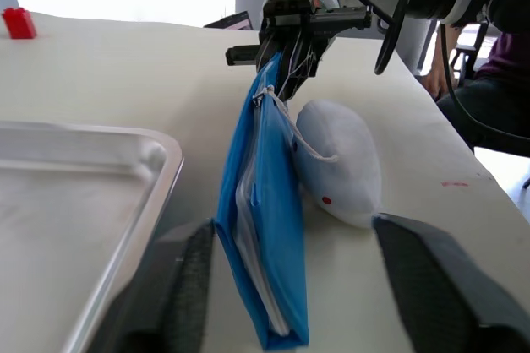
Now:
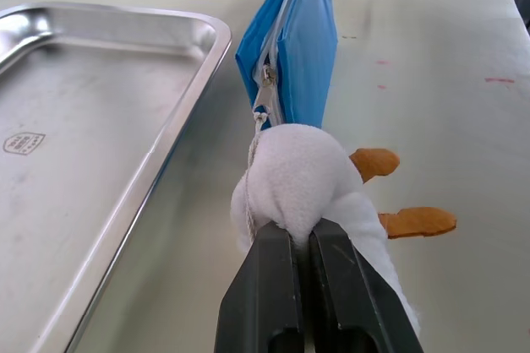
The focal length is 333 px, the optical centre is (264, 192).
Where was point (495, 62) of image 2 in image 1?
[445, 166]
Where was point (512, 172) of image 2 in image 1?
[504, 288]
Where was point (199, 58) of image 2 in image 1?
[147, 177]
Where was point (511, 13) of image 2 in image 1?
[442, 118]
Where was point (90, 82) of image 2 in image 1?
[11, 211]
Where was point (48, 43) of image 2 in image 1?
out of view
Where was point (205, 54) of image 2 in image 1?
[154, 172]
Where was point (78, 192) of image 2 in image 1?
out of view
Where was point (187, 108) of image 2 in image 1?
[136, 250]
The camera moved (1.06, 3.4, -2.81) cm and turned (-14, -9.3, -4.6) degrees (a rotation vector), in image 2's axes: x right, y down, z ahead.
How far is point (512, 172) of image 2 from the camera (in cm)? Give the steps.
Match in image 1: (504, 288)
Lens distortion: small
With the camera's turn undone = (504, 288) rotated by (14, 9.3, 4.6) degrees = (576, 234)
Parallax in x = 576 − 512 = 64 px
Pixels from centre = 576 − 264 = 312 px
Depth = (focal length × move right − pixels from centre × move ahead) / parallax = (333 × 1.06 − 312 × (-2.81)) / 64 = (352.98 − (-876.72)) / 64 = 1229.7 / 64 = 19.2 cm
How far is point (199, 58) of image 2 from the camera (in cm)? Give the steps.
Match in image 1: (147, 177)
Lens distortion: small
With the camera's turn undone = (147, 177) rotated by (14, 9.3, 4.6) degrees = (206, 88)
Parallax in y = 88 − 58 = 30 px
Pixels from centre = 88 − 192 = -104 px
Depth = (focal length × move down − pixels from centre × move ahead) / parallax = (333 × 3.4 − (-104) × (-2.81)) / 30 = (1132.2 − 292.24) / 30 = 839.96 / 30 = 28.0 cm
